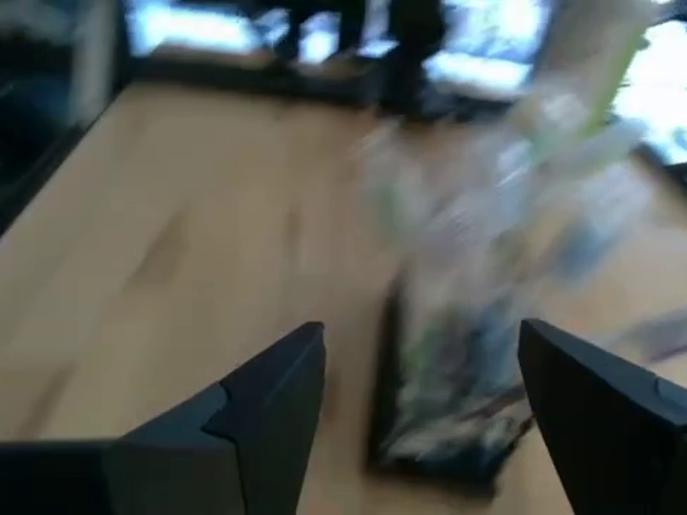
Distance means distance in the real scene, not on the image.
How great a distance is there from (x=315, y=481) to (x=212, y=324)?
133 mm

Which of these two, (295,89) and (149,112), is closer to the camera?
(149,112)

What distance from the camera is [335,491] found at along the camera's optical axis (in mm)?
258

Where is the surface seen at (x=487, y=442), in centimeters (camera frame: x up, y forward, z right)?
(-9.9, 24.0, 7.7)

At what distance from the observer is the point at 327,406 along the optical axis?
0.30 metres

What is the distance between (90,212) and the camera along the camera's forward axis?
16.21 inches

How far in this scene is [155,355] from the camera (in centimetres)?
31.2

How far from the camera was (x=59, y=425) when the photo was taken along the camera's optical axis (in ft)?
0.89

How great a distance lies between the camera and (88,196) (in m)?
0.43

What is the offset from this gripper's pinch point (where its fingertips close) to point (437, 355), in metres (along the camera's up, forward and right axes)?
(-0.025, 0.096, 0.022)

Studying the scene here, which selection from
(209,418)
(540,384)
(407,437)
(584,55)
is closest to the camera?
(209,418)

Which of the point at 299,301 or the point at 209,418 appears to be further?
the point at 299,301

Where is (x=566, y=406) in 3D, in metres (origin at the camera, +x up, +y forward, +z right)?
(-0.027, 0.080, 0.040)

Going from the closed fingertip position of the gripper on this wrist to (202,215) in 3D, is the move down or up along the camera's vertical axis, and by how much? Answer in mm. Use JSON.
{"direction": "up", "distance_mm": 56}

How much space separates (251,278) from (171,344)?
8.0cm

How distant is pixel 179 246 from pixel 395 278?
0.18m

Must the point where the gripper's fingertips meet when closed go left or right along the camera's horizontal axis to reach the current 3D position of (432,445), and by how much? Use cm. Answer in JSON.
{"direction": "right", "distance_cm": 2.8}

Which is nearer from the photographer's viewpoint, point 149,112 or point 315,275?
point 315,275

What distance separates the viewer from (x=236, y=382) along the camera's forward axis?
7.5 cm

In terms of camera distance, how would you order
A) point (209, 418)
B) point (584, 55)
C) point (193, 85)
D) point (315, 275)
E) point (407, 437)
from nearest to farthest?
point (209, 418), point (407, 437), point (315, 275), point (584, 55), point (193, 85)

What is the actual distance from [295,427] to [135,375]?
0.25 m

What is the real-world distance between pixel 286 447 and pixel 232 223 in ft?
1.18

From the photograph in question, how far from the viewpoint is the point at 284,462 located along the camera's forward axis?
77 mm

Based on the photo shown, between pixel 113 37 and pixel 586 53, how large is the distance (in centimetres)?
53.9

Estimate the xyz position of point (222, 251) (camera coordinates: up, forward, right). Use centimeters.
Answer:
(0.5, 39.4, -9.9)

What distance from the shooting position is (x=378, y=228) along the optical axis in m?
0.44

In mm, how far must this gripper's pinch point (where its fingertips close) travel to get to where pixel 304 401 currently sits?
36
